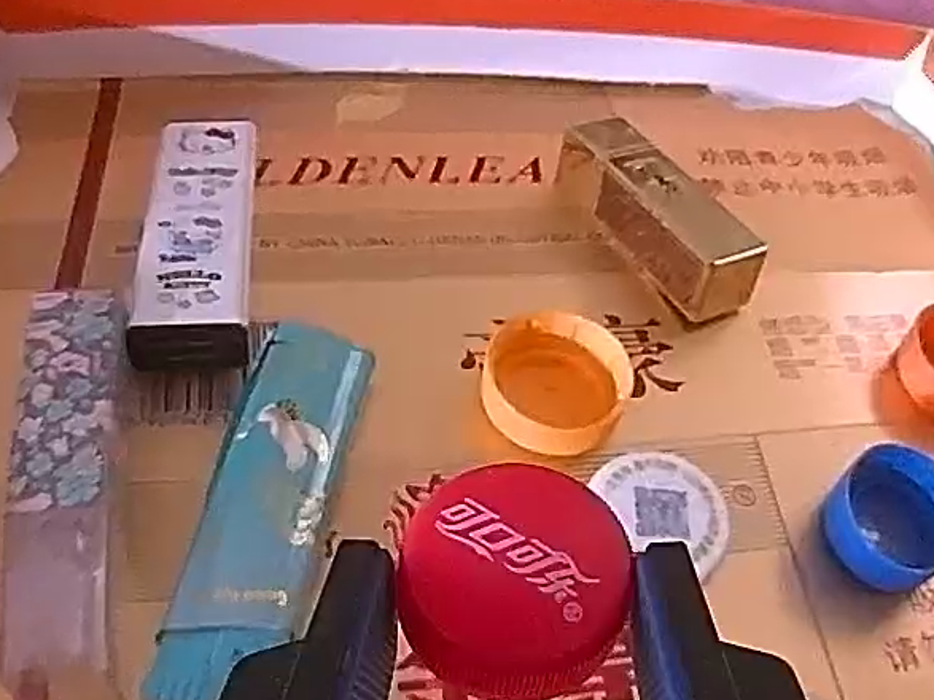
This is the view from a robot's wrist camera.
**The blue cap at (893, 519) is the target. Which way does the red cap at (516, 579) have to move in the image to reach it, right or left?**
Right

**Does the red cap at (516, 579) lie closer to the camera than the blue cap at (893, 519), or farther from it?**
Closer

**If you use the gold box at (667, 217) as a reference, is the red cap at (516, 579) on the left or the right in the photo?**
Left

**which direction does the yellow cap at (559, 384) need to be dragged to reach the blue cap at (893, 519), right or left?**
Right

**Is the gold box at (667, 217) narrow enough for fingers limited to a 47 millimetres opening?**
Yes

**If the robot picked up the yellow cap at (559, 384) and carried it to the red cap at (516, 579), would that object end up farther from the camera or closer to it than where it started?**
Closer

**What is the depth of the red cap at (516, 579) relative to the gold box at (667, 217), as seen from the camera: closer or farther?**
Closer

